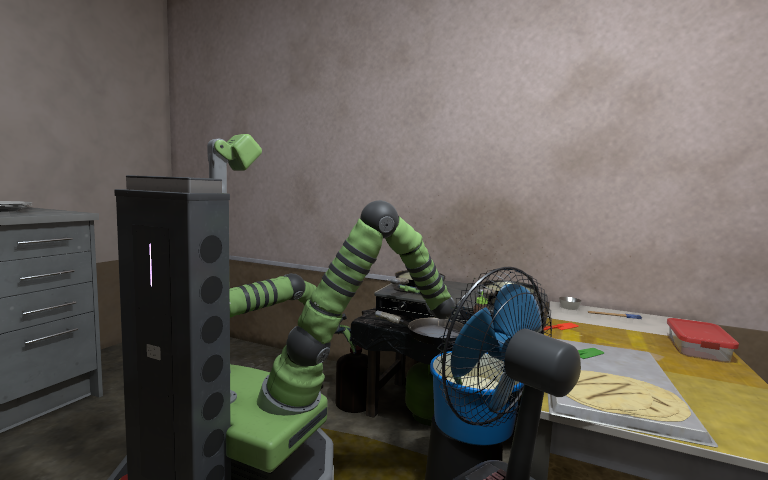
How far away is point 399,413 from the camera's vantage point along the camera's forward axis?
2003 millimetres

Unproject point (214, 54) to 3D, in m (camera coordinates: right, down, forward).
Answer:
(-1.106, -1.211, 2.709)

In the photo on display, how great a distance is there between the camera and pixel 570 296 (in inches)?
78.20

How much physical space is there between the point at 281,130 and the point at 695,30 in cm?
209.8

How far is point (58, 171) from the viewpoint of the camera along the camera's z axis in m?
2.316

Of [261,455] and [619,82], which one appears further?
[619,82]

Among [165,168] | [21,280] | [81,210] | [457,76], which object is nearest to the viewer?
[21,280]

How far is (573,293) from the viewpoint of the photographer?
6.495 ft

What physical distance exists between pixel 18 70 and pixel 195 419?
2.236 m

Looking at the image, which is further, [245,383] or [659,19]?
[659,19]

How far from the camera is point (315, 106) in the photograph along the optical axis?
2444 mm

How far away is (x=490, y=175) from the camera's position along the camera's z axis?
208.0cm

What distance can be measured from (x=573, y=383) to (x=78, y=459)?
5.979 feet

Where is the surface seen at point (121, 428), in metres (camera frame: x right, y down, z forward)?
(-1.139, 0.818, 1.801)

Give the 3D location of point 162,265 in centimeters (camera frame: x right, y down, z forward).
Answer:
(-49.9, 5.7, 93.5)

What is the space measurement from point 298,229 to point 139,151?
1211 mm

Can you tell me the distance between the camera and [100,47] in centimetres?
246.3

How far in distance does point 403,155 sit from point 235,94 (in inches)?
48.73

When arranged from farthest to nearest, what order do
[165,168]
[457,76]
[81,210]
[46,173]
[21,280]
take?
1. [165,168]
2. [81,210]
3. [46,173]
4. [457,76]
5. [21,280]

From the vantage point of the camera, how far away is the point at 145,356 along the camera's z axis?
3.246ft

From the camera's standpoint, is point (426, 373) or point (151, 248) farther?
point (426, 373)

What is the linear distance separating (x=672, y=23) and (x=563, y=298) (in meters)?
1.247

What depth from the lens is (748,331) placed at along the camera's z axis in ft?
5.653
